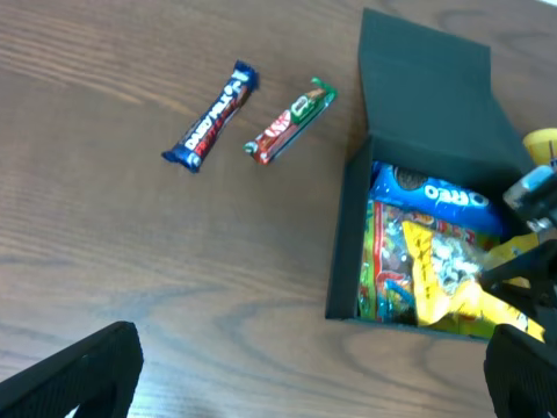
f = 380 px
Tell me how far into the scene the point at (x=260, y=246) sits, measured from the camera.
402 millimeters

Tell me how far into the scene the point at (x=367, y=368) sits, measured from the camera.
383 millimeters

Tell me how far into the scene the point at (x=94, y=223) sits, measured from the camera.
386 millimeters

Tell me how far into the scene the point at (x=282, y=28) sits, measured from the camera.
483 millimeters

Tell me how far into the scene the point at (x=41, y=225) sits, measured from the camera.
379 millimeters

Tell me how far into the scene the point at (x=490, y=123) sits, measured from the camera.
436 millimeters

